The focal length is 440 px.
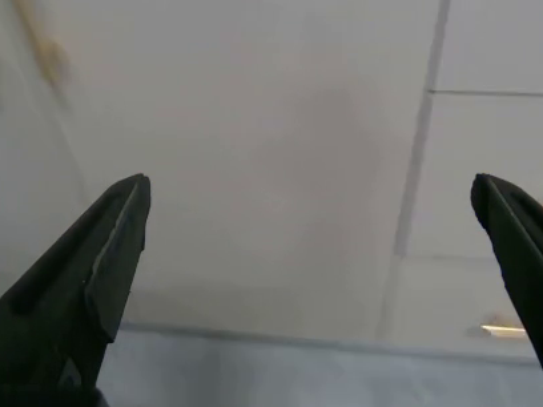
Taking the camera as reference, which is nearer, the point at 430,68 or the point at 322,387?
the point at 430,68

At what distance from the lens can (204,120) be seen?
17.43 inches

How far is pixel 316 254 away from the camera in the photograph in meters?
0.548

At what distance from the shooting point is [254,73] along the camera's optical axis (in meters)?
0.400

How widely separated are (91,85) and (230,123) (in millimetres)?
144

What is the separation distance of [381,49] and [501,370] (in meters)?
0.593

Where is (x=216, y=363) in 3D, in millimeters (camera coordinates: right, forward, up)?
(-96, 770, -282)

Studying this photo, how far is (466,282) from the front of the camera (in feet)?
1.785

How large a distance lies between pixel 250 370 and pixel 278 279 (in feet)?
0.804

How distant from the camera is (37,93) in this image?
0.453 meters

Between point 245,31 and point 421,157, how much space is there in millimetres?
210

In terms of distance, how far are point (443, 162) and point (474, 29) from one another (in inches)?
5.23

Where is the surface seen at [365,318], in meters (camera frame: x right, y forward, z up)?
(0.136, 0.625, -0.166)

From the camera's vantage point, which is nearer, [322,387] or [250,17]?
[250,17]

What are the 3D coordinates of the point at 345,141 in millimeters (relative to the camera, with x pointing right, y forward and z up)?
(75, 434, 62)

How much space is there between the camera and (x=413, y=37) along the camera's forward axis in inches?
14.09

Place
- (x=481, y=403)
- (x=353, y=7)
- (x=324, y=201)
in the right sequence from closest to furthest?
(x=353, y=7) < (x=324, y=201) < (x=481, y=403)

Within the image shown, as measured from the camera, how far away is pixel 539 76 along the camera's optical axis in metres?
0.366

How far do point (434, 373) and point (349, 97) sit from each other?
52.4 cm

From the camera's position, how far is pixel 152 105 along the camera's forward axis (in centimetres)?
44.0

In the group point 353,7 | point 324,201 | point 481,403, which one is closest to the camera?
point 353,7

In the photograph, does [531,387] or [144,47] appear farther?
[531,387]

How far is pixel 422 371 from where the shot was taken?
2.335 ft
